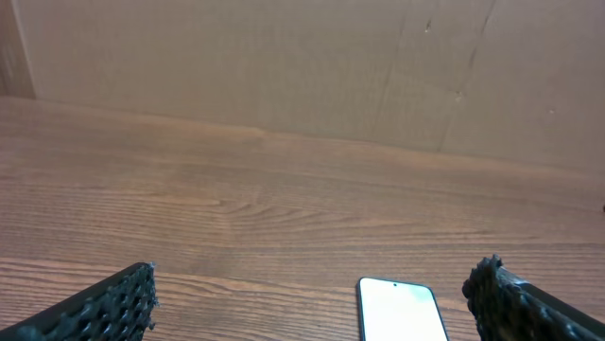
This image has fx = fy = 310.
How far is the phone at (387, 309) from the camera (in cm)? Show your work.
Actual span ≈ 7.7 cm
Opposite edges: (359, 309), (438, 309)
Span in pixels = 438 − 359 = 79 px
Distance = focal length × actual span ÷ span in pixels = 310 × 7.7 ÷ 79 = 30.2 cm
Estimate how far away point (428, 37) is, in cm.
54.6
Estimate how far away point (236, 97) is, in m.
0.595
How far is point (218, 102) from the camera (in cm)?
60.0
